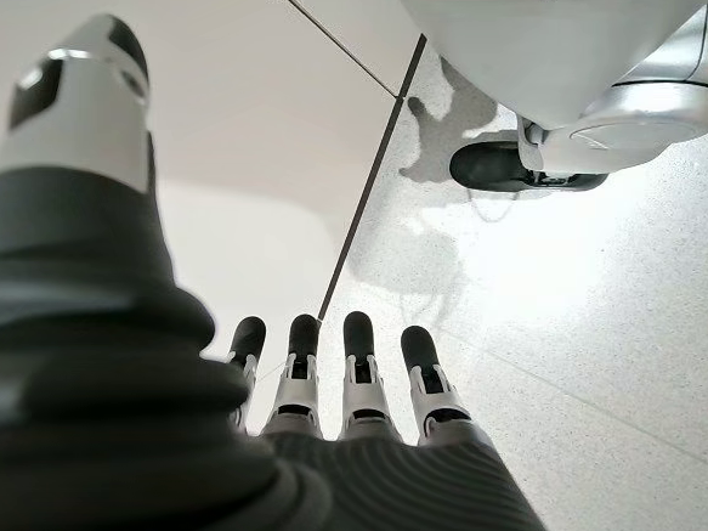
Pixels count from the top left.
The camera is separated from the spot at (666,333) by 0.521 metres.
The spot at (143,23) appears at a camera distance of 0.182 metres.
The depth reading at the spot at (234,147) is 0.279 metres.
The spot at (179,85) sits 0.214 metres from the camera.
